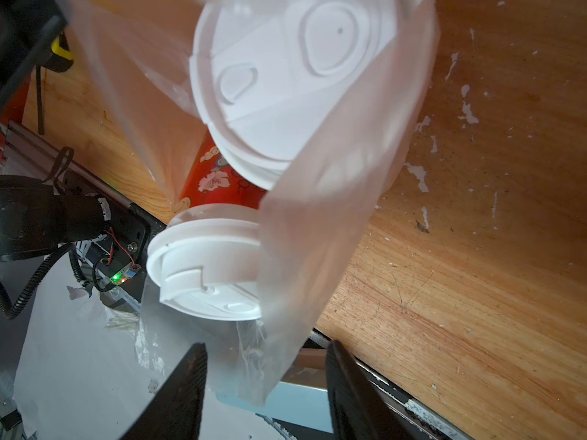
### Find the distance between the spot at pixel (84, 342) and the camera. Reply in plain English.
The z-distance from the camera to the spot at pixel (84, 342) is 380 mm.

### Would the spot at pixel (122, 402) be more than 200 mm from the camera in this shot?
yes

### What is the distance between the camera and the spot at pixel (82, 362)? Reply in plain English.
The z-distance from the camera to the spot at pixel (82, 362) is 386 mm.

